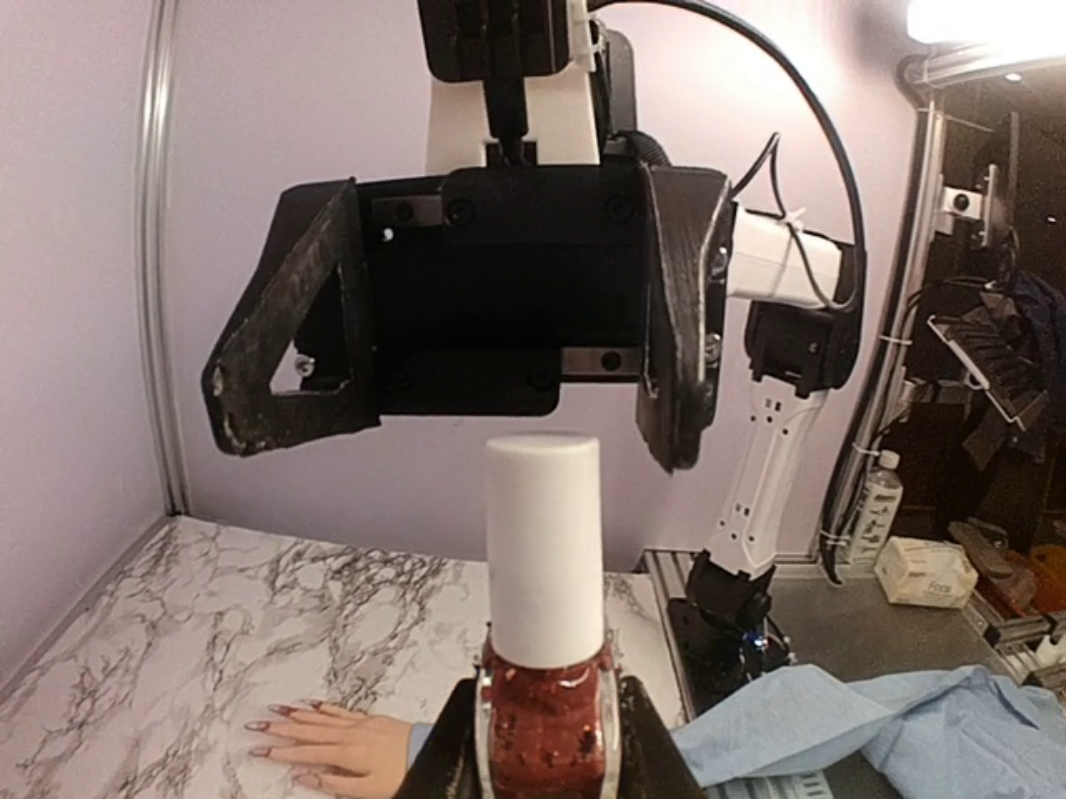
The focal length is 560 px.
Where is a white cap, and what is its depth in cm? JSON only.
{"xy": [542, 478], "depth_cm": 6.8}
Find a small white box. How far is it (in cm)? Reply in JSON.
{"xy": [920, 573], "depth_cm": 66.7}
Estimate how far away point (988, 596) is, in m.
1.014
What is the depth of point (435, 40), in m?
0.118
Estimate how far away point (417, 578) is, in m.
0.681
